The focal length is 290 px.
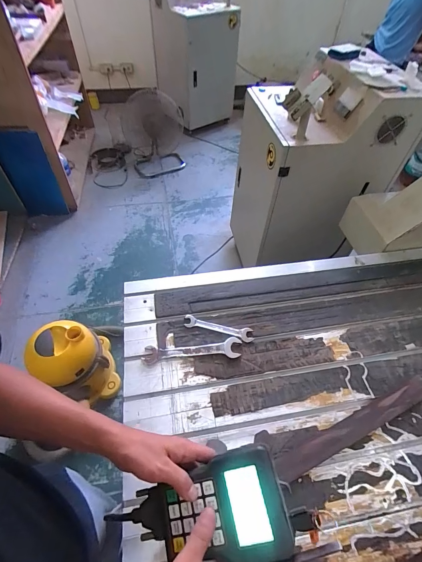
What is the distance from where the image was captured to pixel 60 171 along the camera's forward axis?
2024 millimetres

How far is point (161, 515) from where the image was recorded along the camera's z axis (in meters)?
0.363

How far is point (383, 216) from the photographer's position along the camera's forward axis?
1076 millimetres

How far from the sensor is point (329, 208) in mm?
1349

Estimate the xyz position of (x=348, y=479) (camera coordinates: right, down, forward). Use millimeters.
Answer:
(286, 415, 612)

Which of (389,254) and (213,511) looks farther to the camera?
(389,254)

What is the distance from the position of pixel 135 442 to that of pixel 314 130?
1.203 m

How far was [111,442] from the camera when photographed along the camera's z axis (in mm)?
367

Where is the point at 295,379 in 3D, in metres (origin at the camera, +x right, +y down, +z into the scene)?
(0.212, 0.248, 0.736)

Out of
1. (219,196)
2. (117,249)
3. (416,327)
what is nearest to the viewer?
(416,327)

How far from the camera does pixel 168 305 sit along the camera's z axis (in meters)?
0.854

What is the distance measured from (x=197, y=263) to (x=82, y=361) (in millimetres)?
1021

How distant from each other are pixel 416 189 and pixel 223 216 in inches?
55.67

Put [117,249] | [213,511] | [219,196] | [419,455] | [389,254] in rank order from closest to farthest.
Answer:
[213,511] < [419,455] < [389,254] < [117,249] < [219,196]

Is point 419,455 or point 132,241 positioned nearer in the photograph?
point 419,455

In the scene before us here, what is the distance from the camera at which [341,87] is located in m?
1.216

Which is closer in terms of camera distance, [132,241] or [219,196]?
[132,241]

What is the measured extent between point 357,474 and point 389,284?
57.1cm

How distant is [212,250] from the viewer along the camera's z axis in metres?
2.038

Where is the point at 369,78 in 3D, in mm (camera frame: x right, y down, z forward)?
(615, -788, 1138)

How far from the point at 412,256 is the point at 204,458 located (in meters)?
1.003

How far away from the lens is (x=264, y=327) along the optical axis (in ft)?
2.707

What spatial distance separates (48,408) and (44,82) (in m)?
2.552
